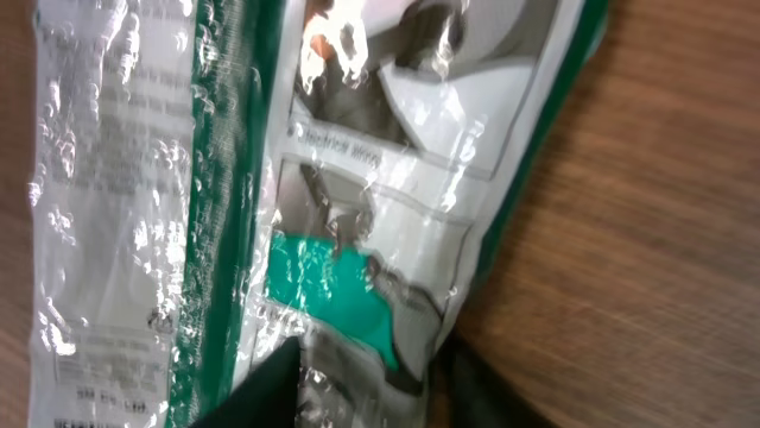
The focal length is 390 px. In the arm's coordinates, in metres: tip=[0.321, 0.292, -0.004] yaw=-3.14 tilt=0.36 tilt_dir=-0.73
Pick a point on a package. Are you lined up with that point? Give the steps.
Package: at (289, 142)
Where the gripper would land: (375, 354)
Error right in the image: about -0.017 m
Error up in the image: about 0.051 m
Image right, in the arm's axes = (cos(yaw), sin(yaw)) = (cos(-3.14), sin(-3.14)) = (-1.000, -0.002)
Image up, in the arm's axes = (-sin(yaw), cos(yaw)) = (0.002, -1.000)
Move = error right * image right + error up * image up = -0.017 * (-1.000, -0.002) + 0.051 * (0.002, -1.000) = (0.017, -0.051) m
Goal = tip + move = (0.321, 0.292) + (0.017, -0.051) = (0.338, 0.241) m
Distance to move = sqrt(0.017^2 + (-0.051)^2) = 0.054 m
Lined up (within 0.02 m)? 0.054 >= 0.02, so no
